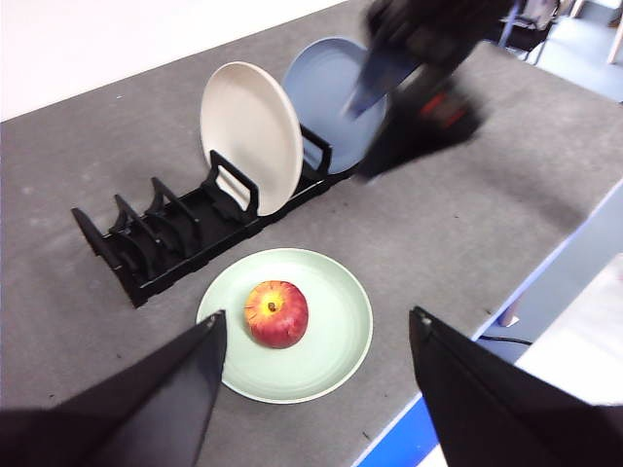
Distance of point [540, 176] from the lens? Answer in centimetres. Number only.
72.6
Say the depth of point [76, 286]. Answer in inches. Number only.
21.8
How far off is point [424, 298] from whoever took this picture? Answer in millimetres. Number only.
566
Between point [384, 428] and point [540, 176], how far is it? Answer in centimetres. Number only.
49.6
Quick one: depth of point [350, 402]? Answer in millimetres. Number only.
475
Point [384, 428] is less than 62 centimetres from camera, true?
yes
